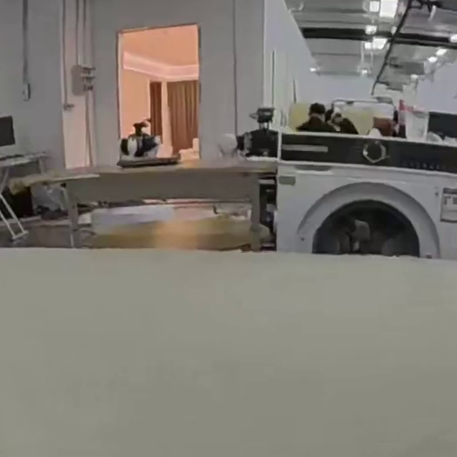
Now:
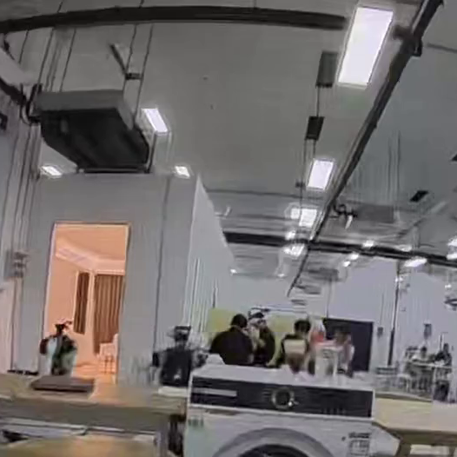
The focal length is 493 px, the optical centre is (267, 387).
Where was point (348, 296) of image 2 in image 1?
[436, 93]
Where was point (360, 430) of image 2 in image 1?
[454, 186]
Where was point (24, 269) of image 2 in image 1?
[93, 82]
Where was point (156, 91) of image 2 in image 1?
out of view
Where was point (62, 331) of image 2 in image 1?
[142, 129]
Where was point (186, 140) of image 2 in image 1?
out of view
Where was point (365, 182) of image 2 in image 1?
out of view
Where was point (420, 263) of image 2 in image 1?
out of view
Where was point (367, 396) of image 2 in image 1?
out of view
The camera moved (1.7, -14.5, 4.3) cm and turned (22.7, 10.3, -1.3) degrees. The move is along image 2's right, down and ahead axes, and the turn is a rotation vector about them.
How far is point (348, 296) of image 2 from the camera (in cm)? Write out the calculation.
Same point in image 1: (436, 93)
Lens distortion: too large to triangulate
Depth ≈ 794.6 cm
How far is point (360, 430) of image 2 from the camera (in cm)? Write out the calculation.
Same point in image 1: (454, 186)
Lens distortion: too large to triangulate
Depth ≈ 150.8 cm
